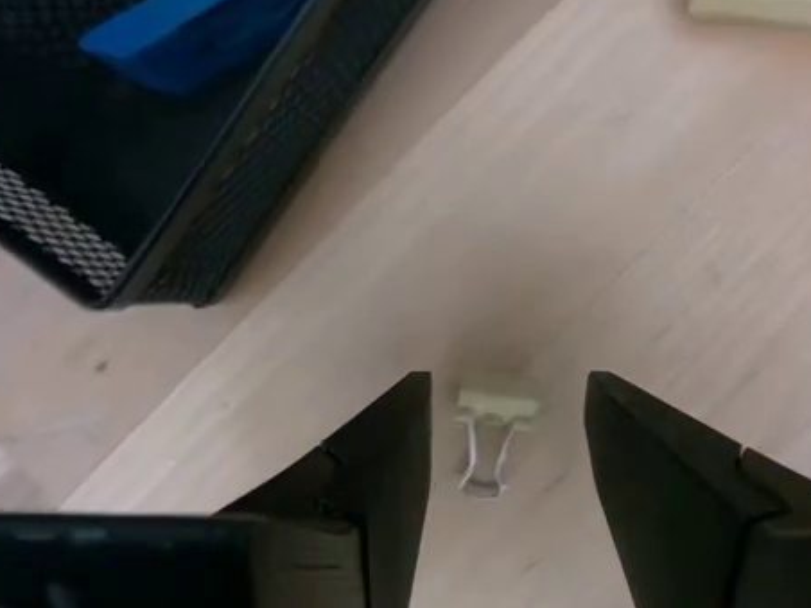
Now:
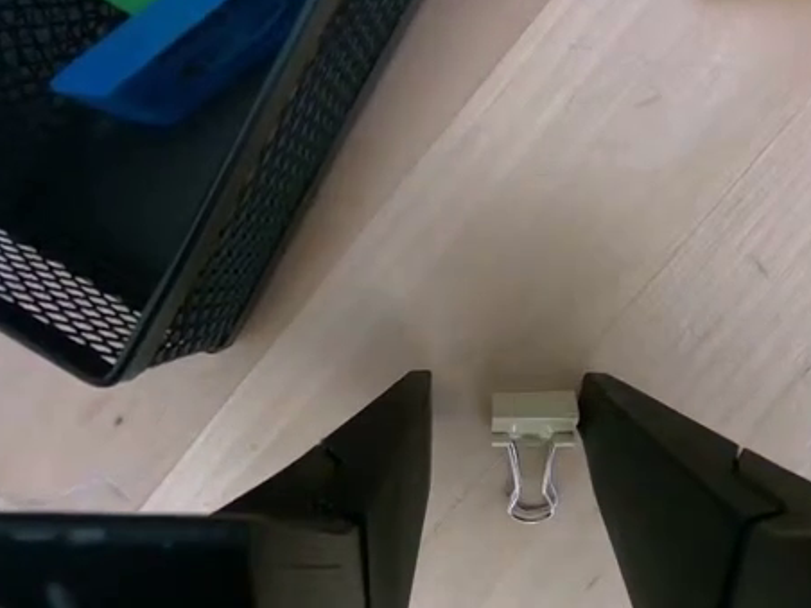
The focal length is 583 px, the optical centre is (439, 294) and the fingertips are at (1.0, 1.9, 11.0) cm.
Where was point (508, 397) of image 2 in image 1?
[477, 378]
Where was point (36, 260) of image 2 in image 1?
[44, 204]
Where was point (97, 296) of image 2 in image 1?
[97, 242]
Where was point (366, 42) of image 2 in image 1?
[371, 32]
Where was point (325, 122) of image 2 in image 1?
[326, 101]
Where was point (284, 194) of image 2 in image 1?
[280, 163]
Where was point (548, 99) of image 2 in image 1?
[533, 104]
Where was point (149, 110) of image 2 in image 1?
[164, 78]
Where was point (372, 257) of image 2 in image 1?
[359, 233]
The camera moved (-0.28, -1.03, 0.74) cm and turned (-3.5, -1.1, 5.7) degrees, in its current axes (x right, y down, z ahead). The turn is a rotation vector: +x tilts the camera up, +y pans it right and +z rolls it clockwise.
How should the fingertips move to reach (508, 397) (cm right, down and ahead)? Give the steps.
Match in image 1: (477, 378)
Lens distortion: small
Corrected for the turn = (477, 378) rotated by (3.5, 1.1, -5.7) degrees = (494, 337)
Parallax in y = 337 - 397 = -60 px
Pixels from centre = 337 - 294 = 43 px
Depth = (focal length * move down - pixels from centre * move ahead) / parallax = (583 * (-1.03) - 43 * 0.74) / (-60) = (-600.49 - 31.82) / (-60) = -632.31 / (-60) = 10.5 cm
Right of the camera = (x - centre x) * depth / focal length = (508 - 439) * 10.5 / 583 = 1.2 cm
Down from the camera = (y - centre y) * depth / focal length = (397 - 294) * 10.5 / 583 = 1.9 cm
From the fingertips = (right, down, depth) - fingertips = (1.2, 1.9, 10.5) - (1.0, 1.9, 11.0) = (0.2, 0.0, -0.5) cm
Would the fingertips close on that exact spot? yes
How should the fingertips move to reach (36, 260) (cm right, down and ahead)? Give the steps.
Match in image 1: (44, 204)
Lens distortion: small
Corrected for the turn = (44, 204) rotated by (3.5, 1.1, -5.7) degrees = (48, 208)
Parallax in y = 208 - 260 = -52 px
Pixels from centre = 208 - 294 = -86 px
Depth = (focal length * move down - pixels from centre * move ahead) / parallax = (583 * (-1.03) - (-86) * 0.74) / (-52) = (-600.49 - (-63.64)) / (-52) = -536.85 / (-52) = 10.3 cm
Right of the camera = (x - centre x) * depth / focal length = (36 - 439) * 10.3 / 583 = -7.1 cm
Down from the camera = (y - centre y) * depth / focal length = (260 - 294) * 10.3 / 583 = -0.6 cm
From the fingertips = (right, down, depth) - fingertips = (-7.1, -0.6, 10.3) - (1.0, 1.9, 11.0) = (-8.1, -2.5, -0.7) cm
Would the fingertips close on that exact spot? no
